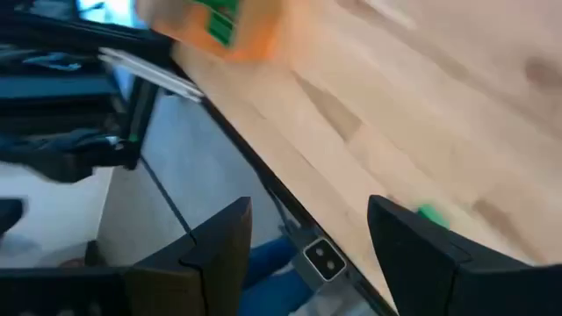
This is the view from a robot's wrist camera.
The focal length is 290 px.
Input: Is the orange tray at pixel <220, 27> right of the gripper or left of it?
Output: left
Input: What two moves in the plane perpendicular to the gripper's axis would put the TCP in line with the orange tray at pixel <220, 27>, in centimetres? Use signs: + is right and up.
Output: -9.9, 8.6
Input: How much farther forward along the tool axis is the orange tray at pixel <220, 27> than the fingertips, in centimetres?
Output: 32.3
